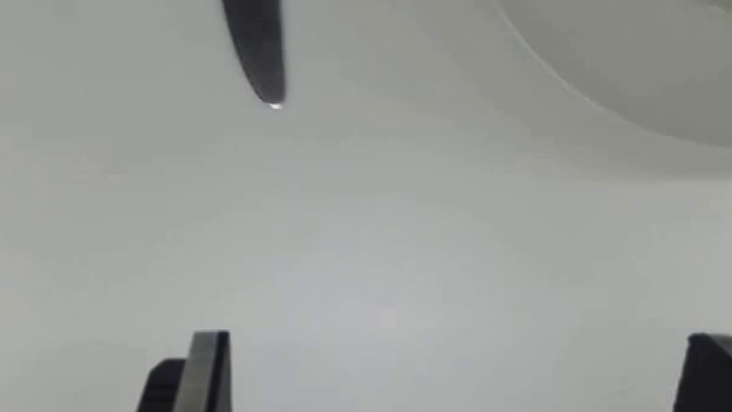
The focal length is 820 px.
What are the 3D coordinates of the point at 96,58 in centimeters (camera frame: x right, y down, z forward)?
(-8.2, -4.5, 24.8)

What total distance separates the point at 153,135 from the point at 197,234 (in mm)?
41

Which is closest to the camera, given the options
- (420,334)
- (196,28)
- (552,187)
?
(196,28)

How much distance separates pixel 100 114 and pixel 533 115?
14.1 cm

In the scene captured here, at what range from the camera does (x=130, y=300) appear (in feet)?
0.97

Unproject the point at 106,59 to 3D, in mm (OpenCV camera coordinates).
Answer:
(-80, -45, 249)

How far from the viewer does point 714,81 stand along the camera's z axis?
26.3cm

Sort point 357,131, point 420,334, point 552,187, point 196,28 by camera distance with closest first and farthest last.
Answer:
point 196,28 < point 357,131 < point 552,187 < point 420,334

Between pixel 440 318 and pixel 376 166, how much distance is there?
0.244ft

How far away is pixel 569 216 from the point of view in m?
0.31

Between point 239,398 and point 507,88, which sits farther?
point 239,398

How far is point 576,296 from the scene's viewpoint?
0.33m

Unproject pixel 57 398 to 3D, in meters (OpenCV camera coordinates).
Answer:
(-0.124, 0.077, 0.317)

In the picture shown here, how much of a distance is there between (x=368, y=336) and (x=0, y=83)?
162 mm

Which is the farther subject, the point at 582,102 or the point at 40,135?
the point at 582,102

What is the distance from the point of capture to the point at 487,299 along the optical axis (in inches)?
12.63

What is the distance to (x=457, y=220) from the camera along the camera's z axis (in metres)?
0.30

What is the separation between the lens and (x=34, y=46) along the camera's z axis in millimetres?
243

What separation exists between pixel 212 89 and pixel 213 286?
0.08 meters

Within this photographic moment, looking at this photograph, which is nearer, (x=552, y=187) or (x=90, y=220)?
(x=90, y=220)

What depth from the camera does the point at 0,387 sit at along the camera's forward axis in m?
0.31

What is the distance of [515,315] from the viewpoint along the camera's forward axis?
1.074ft

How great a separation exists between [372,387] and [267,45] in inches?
5.98
